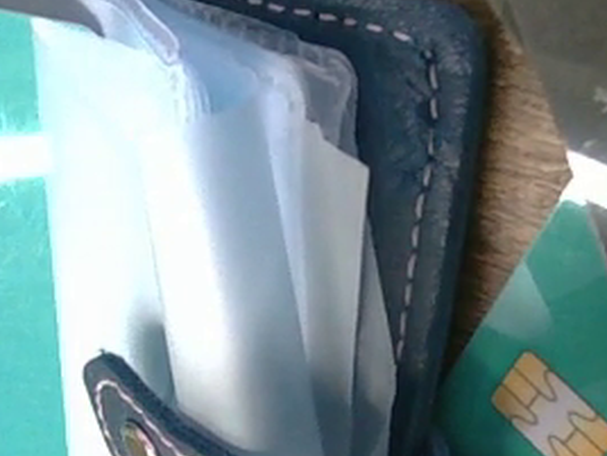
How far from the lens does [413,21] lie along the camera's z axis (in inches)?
2.91

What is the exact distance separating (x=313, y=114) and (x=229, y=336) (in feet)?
0.07

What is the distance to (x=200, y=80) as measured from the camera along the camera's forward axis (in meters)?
0.08

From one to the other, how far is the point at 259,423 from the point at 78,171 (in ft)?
0.12

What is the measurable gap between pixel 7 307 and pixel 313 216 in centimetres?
5.9

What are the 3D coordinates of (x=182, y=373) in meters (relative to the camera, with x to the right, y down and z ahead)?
(-0.012, 0.015, 0.088)

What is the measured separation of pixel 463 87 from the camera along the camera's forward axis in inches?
2.85

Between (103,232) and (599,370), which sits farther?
(103,232)

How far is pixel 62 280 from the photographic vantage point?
0.11 meters

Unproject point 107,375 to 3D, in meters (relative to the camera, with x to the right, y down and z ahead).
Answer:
(-0.022, 0.016, 0.098)

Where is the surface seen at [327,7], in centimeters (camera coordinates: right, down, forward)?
(0.2, -1.9, 7.9)

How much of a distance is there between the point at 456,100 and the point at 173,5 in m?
0.03

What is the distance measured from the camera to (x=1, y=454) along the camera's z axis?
135 millimetres

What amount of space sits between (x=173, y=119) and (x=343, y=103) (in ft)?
0.05

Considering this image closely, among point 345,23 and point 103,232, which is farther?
point 103,232

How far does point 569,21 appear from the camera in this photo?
2.53 inches

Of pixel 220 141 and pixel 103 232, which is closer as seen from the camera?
pixel 220 141

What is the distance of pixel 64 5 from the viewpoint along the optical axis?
9.3cm

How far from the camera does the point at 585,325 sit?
0.236ft

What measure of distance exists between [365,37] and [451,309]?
26 mm

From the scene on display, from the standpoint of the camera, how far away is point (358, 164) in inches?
3.08
